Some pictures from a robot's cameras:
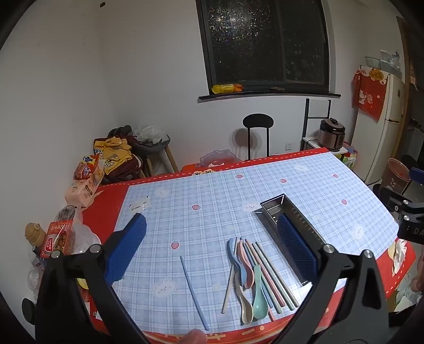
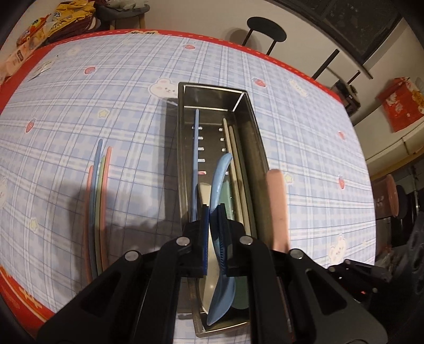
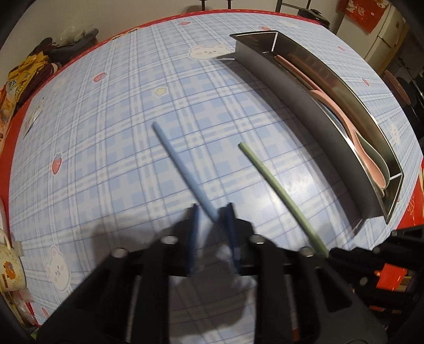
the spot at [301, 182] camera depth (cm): 13.8
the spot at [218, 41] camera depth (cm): 21.8
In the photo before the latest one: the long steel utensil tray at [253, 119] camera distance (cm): 19.4
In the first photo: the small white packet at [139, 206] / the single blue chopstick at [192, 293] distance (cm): 39.5
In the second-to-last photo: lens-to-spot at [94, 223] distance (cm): 13.7
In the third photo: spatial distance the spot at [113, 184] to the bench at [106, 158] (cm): 3.2
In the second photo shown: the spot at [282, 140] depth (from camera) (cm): 25.1
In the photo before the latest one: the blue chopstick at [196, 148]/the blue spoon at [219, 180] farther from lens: blue chopstick
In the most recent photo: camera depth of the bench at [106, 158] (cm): 14.6
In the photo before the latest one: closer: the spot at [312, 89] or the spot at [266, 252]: spot at [266, 252]
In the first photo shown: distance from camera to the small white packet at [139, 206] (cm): 58.7
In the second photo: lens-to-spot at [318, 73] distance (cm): 99.3
